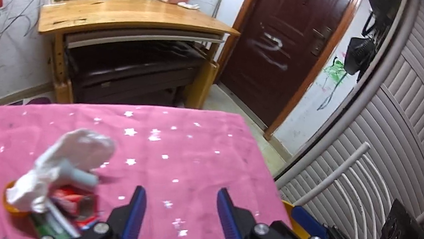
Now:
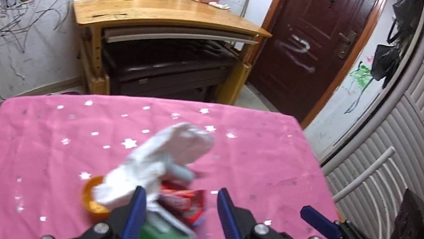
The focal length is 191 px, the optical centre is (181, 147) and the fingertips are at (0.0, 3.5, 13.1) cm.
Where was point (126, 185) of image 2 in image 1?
[26, 188]
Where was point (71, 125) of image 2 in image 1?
[8, 134]
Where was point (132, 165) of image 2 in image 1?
[36, 170]
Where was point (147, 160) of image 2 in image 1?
[46, 166]
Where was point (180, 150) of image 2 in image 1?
[84, 155]
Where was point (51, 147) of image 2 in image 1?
out of view
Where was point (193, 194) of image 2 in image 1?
[87, 199]
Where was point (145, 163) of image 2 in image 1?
[45, 168]
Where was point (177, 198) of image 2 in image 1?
[67, 202]
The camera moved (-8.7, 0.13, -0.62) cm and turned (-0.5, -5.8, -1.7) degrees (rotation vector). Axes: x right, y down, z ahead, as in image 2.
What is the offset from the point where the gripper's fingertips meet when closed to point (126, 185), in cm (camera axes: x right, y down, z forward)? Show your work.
In image 1: (26, 188)
Lens distortion: too large to triangulate
Estimated depth ≈ 15.6 cm
Right of the camera ≈ -4.7 cm
Down from the camera ≈ 3.2 cm
From the fingertips = (right, down, depth) − fingertips = (-4.7, 3.2, 15.6) − (0.0, 3.5, 13.1) = (-4.7, -0.3, 2.5) cm
Is that point where the fingertips would close? no
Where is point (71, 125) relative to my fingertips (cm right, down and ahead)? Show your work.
In image 1: (8, 134)
Lens distortion: too large to triangulate
Estimated depth ≈ 22.6 cm
Right of the camera ≈ -14.8 cm
Down from the camera ≈ -3.0 cm
From the fingertips = (right, down, depth) − fingertips = (-14.8, -3.0, 22.6) − (0.0, 3.5, 13.1) = (-14.8, -6.5, 9.5) cm
Is that point where the fingertips would close? no
